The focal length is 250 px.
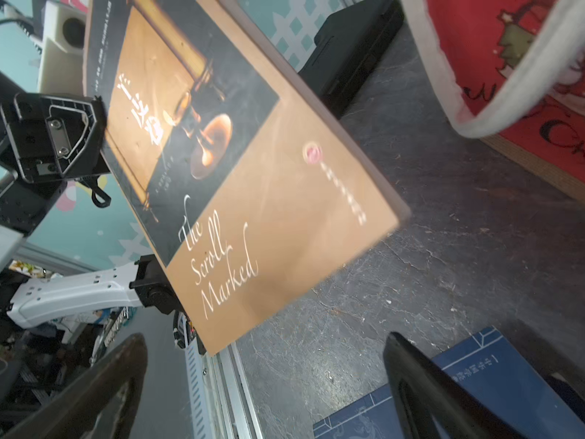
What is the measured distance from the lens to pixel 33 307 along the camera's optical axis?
0.346 m

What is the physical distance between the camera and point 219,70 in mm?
99

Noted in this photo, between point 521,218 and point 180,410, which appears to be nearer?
point 521,218

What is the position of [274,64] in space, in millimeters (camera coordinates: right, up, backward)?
(-7, 52, -87)

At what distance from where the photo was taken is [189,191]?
0.423 feet

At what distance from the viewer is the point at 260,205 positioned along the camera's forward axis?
0.104 metres

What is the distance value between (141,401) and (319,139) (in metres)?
0.664

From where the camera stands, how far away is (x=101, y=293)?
1.248ft

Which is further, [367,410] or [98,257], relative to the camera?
[98,257]

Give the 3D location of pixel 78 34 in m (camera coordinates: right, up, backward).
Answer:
(-0.182, 0.146, -0.186)

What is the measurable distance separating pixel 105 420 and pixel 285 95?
11.8 cm

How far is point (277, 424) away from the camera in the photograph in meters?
0.304

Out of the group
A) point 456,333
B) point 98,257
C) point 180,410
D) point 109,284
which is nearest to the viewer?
point 456,333

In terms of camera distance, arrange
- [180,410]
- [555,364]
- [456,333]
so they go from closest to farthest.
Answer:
[555,364], [456,333], [180,410]

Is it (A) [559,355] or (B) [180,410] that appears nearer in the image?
(A) [559,355]

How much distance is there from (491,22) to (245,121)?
0.198m

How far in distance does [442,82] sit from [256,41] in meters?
0.173

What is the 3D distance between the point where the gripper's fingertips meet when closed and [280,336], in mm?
282

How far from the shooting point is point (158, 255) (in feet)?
0.528

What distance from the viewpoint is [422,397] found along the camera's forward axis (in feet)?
0.261

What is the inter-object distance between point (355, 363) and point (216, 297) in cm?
21.1

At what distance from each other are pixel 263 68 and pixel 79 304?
484mm

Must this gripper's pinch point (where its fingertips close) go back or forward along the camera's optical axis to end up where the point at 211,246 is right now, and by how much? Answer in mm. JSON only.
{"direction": "forward", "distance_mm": 32}

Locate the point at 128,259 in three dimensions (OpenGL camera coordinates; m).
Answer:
(-0.501, -0.113, -0.702)

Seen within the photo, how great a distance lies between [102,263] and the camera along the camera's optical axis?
0.668 metres

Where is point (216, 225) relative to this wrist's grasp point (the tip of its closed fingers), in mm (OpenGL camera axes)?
(-30, 45, -27)

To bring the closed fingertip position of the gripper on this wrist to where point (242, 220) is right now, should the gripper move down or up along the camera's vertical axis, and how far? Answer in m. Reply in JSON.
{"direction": "up", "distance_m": 0.048}
